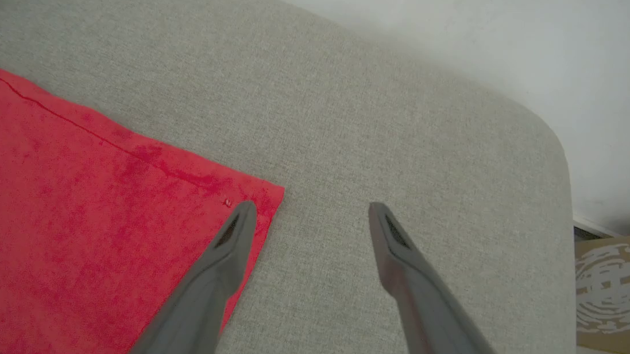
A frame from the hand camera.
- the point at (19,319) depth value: 156 millimeters.
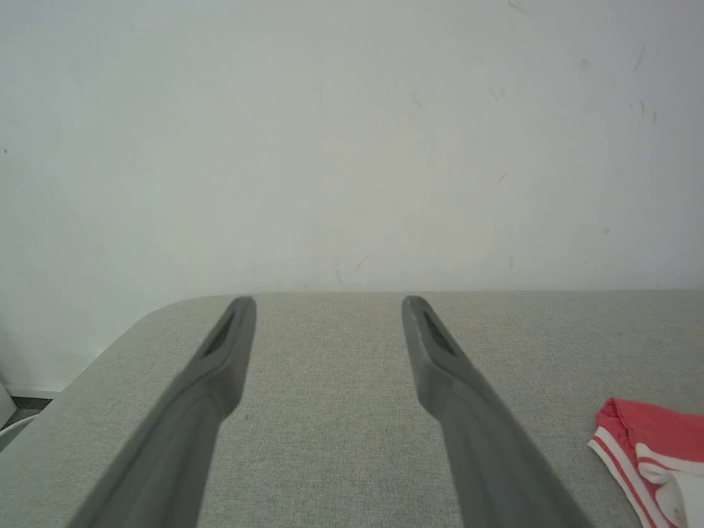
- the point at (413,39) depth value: 417 millimeters.
